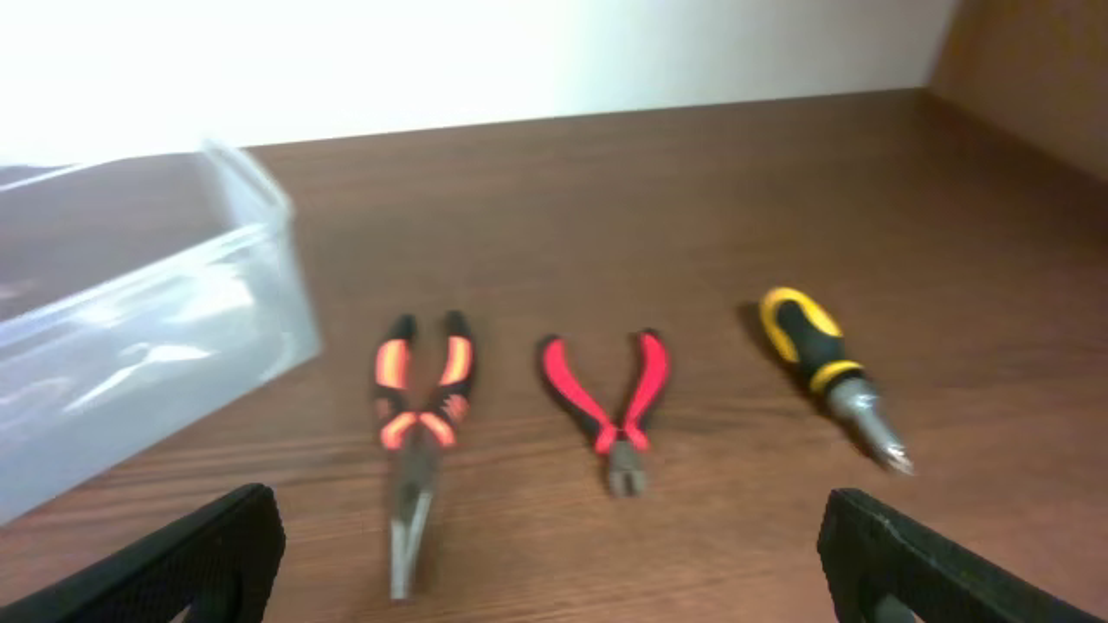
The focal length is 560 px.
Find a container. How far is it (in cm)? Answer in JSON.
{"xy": [156, 314], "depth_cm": 24.7}
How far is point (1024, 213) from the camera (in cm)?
44.1
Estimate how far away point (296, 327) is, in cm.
31.2
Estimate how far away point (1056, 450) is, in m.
0.275
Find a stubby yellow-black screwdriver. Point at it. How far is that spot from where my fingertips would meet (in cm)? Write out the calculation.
Where the fingertips would meet: pixel (547, 516), depth ≈ 9.5 cm
Stubby yellow-black screwdriver: pixel (802, 329), depth ≈ 30.7 cm
Ahead = object depth - fingertip depth = 30.7 - 9.5 = 21.2 cm
Right of the fingertips ≈ 13.9 cm
Down from the fingertips ≈ -2.4 cm
Total distance = √(ahead² + right² + down²) = √(21.2² + 13.9² + (-2.4)²) = 25.5 cm
